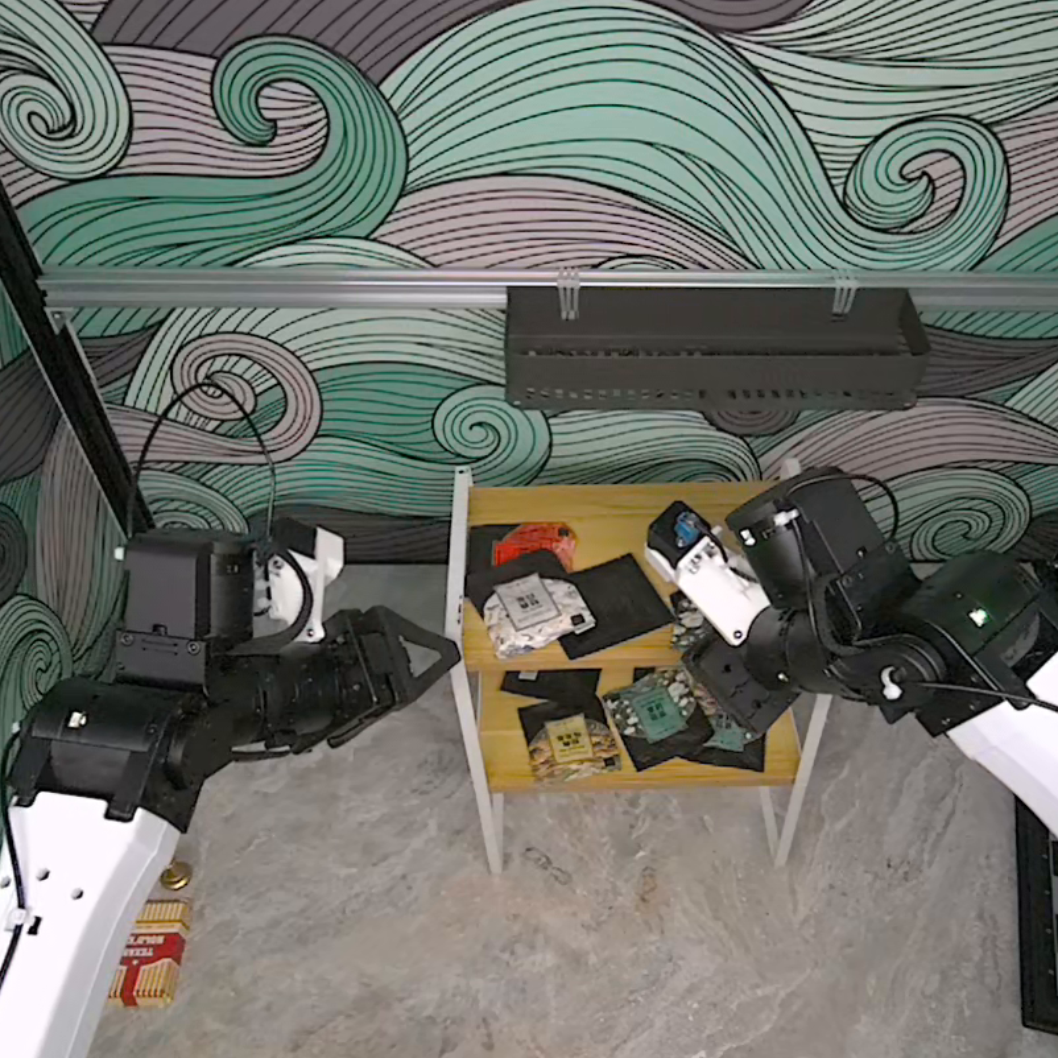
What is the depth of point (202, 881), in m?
0.955
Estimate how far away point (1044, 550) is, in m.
1.271
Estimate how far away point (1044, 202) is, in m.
0.927
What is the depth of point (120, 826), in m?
0.435
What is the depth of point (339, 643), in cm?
59.4
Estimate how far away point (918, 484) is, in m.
1.191
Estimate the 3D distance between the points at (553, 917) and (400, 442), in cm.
58.1
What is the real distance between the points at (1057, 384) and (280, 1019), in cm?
105.2
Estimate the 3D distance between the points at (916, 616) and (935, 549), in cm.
89.7
